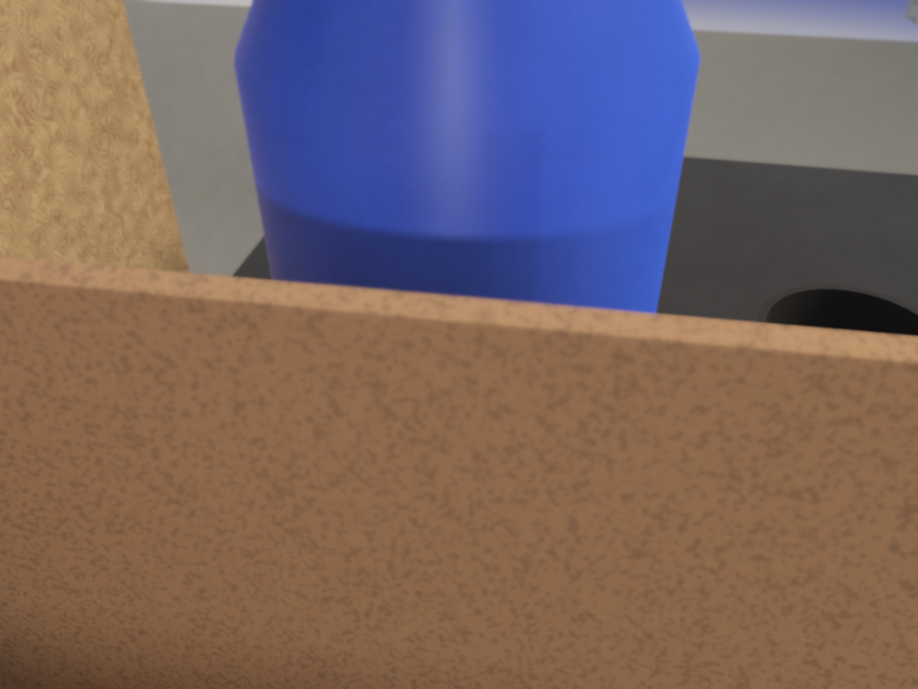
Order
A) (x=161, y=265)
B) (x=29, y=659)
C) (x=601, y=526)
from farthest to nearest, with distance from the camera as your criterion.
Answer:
1. (x=161, y=265)
2. (x=29, y=659)
3. (x=601, y=526)

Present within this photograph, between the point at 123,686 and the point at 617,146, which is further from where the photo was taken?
the point at 123,686

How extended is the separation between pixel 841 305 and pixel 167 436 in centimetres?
25.9

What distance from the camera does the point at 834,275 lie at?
51.7 centimetres

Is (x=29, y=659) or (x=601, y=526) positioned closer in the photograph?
(x=601, y=526)

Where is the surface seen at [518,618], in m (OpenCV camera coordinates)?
(0.010, 0.048, 0.141)

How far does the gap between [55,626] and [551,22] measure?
15.4 centimetres

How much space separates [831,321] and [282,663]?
0.239 meters

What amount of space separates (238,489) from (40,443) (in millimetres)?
34

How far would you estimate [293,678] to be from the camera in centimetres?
16.6

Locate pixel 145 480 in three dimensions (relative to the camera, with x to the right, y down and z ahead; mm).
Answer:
(-52, 23, 135)

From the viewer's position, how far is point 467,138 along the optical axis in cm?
12.2

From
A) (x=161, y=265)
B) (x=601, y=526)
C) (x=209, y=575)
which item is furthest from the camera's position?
(x=161, y=265)

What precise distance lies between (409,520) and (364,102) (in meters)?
0.066

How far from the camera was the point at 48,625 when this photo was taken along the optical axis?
0.170 meters

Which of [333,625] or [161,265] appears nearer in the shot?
[333,625]

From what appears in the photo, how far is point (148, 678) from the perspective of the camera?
0.177 m

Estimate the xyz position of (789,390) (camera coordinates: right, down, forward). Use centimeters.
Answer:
(4.2, 0.6, 10.2)

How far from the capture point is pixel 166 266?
81.1 cm

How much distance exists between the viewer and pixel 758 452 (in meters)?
0.109

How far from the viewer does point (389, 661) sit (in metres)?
0.156

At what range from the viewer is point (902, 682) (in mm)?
134
